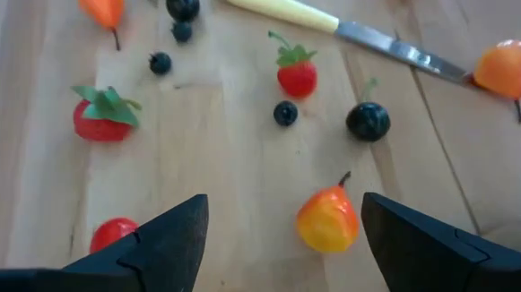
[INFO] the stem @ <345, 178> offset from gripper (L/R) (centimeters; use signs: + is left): -3.8
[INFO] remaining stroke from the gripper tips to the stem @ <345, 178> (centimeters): 6.4
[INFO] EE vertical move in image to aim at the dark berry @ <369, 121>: up
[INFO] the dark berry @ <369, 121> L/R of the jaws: right
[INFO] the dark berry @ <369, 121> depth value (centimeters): 16.6
